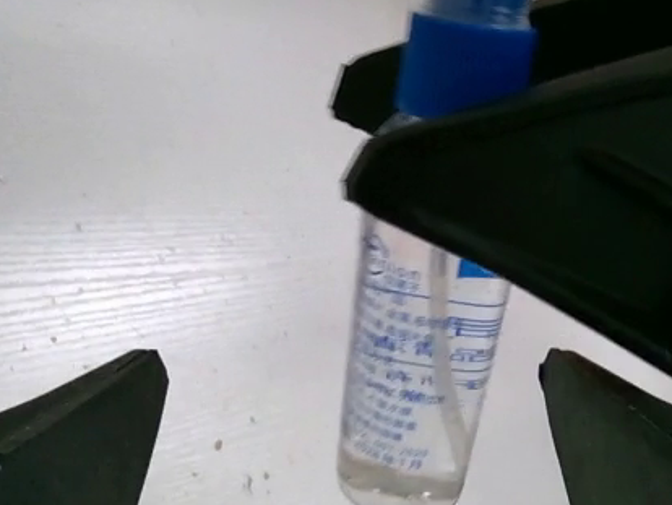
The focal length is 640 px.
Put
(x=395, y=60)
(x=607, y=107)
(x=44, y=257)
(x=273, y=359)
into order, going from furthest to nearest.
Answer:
1. (x=273, y=359)
2. (x=44, y=257)
3. (x=395, y=60)
4. (x=607, y=107)

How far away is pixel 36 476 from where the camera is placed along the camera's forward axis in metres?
0.096

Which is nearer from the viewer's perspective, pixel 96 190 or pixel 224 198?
pixel 96 190

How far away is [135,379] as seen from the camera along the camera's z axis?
0.134 meters

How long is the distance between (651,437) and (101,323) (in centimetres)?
29.0

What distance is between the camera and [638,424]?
0.094 meters

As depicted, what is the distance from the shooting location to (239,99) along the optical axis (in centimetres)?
43.2

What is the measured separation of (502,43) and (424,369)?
0.060 m

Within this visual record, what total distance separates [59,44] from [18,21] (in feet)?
0.071

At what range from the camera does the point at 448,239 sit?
99 millimetres

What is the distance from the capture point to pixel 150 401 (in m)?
0.143

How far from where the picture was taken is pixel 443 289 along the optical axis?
115 millimetres

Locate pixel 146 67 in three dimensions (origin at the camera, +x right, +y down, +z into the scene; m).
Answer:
(-0.114, -0.111, 0.399)

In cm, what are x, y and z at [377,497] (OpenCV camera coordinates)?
(0.9, 5.3, 13.5)

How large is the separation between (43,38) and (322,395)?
0.256m

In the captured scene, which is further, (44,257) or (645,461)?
(44,257)

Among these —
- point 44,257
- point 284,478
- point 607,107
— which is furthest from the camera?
point 284,478

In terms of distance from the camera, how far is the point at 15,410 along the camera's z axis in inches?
4.16

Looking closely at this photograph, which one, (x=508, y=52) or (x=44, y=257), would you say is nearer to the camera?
(x=508, y=52)

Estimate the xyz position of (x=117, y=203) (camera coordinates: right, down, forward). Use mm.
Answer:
(-118, -26, 356)

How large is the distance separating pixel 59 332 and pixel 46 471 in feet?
0.769

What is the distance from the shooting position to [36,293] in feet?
1.036

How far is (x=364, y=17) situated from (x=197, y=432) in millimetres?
369
